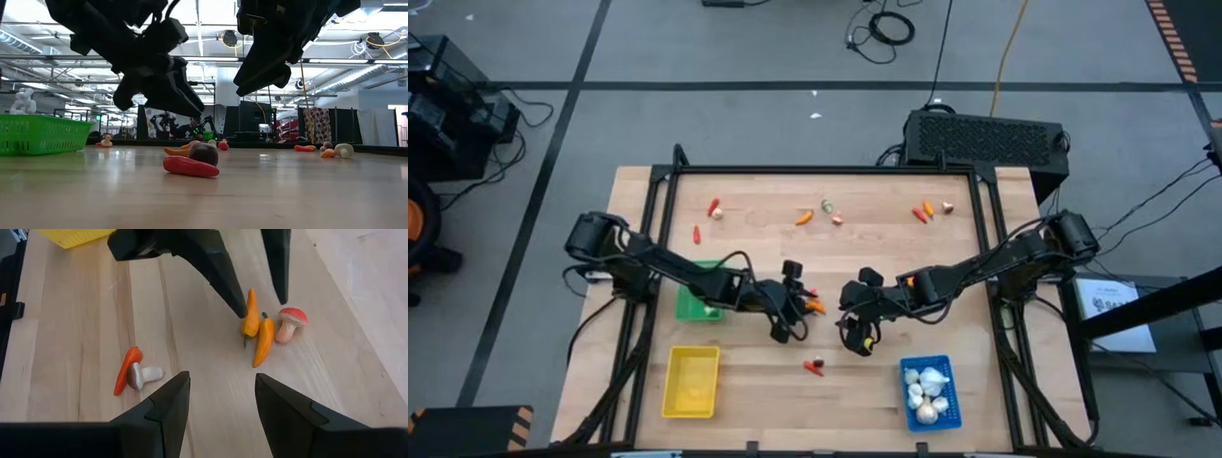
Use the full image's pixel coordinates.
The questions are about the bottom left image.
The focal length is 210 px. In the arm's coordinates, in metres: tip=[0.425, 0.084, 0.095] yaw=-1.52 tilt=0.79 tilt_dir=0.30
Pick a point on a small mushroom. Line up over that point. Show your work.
Small mushroom: pixel (130, 374)
Going straight down, the gripper lands at: (241, 403)
Gap right in the picture ≈ -0.113 m
Gap up in the picture ≈ 0.031 m
Picture right, in the arm's axes = (cos(yaw), sin(yaw)) = (cos(-1.52), sin(-1.52)) = (0.051, -0.999)
Picture up, in the arm's axes = (-sin(yaw), cos(yaw)) = (0.999, 0.051)
Move = gap right × picture right + gap up × picture up = -0.113 × (0.051, -0.999) + 0.031 × (0.999, 0.051) = (0.025, 0.114) m
Target = tip + move = (0.425, 0.084) + (0.025, 0.114) = (0.450, 0.198) m
Distance to move = √(0.025² + 0.114²) = 0.117 m
Lined up already (within 0.02 m)? 0.117 ≥ 0.02, so no
